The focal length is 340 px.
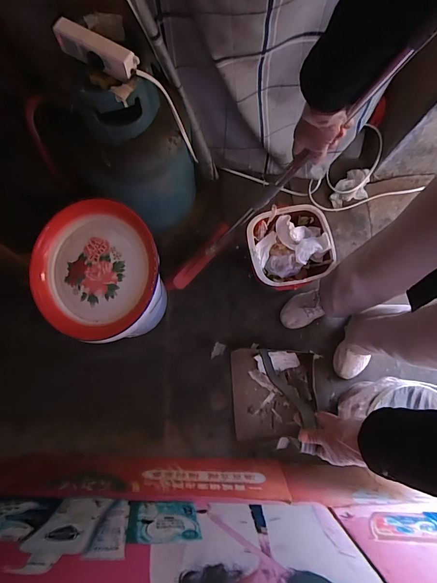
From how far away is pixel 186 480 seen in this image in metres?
0.953

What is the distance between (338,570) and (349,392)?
2.001 ft

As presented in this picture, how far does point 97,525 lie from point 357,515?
56.3 cm

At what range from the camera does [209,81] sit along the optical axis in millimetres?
920

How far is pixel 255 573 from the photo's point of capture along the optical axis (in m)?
0.563

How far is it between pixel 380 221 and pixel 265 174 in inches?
18.02

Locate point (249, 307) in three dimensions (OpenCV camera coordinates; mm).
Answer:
(110, 57, 1215)

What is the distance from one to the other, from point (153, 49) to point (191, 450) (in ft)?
3.532

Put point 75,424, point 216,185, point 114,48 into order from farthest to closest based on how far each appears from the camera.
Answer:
point 216,185 > point 75,424 > point 114,48

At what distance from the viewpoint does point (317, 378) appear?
3.713ft

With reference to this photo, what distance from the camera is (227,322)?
1211 mm

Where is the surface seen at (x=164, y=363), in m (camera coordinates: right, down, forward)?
(-0.186, 0.245, 1.173)

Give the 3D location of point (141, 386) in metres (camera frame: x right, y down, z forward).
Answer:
(-0.256, 0.317, 1.141)

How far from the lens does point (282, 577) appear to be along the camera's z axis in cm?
55.6

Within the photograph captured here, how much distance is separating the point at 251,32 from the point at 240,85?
0.152 meters

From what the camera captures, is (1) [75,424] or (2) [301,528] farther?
(1) [75,424]

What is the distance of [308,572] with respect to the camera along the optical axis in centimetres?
57.8

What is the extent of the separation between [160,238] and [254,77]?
57.8 cm

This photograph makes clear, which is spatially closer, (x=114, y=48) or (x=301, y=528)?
(x=114, y=48)

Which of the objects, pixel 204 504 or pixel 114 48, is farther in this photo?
pixel 204 504

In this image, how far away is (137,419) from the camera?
1097 millimetres

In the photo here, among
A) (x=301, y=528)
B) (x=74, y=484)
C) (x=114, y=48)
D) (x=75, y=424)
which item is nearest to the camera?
(x=114, y=48)

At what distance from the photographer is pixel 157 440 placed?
1.081m
